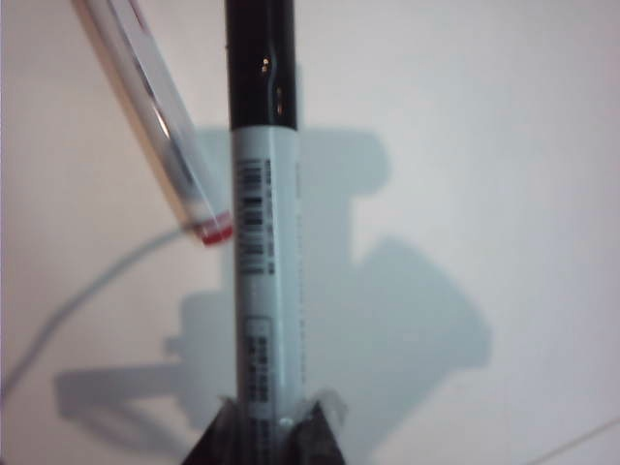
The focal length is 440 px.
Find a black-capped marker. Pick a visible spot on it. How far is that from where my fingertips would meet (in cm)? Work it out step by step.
Where the fingertips would meet: at (274, 402), depth: about 9.6 cm
Black-capped marker: at (261, 224), depth: about 9.3 cm
Ahead = object depth - fingertip depth = 9.3 - 9.6 = -0.3 cm
Right of the fingertips: about -0.3 cm
Down from the fingertips: about -3.9 cm
Distance = sqrt(ahead^2 + right^2 + down^2) = sqrt((-0.3)^2 + (-0.3)^2 + (-3.9)^2) = 3.9 cm
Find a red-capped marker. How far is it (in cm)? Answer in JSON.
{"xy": [154, 108], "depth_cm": 16.1}
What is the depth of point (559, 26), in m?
0.198
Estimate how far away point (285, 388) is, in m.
0.098
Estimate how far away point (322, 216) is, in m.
0.193
